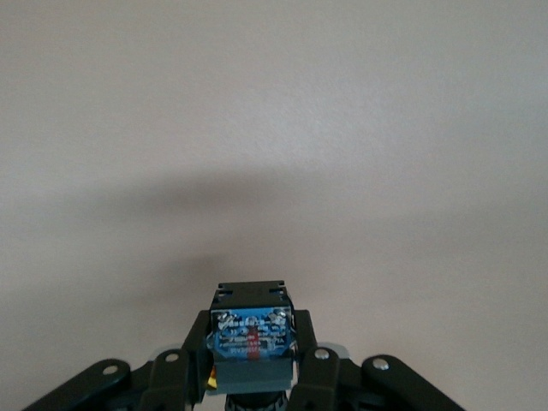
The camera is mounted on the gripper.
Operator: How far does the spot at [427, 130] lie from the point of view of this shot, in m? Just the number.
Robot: 0.271
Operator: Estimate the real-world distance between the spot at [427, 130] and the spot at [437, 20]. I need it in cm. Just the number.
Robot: 8.5
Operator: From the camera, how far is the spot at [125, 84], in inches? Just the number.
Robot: 10.0
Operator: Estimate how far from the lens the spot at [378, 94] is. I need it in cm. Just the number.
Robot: 26.5
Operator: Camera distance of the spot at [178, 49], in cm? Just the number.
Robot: 25.3
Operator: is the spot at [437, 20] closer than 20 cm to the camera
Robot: No.
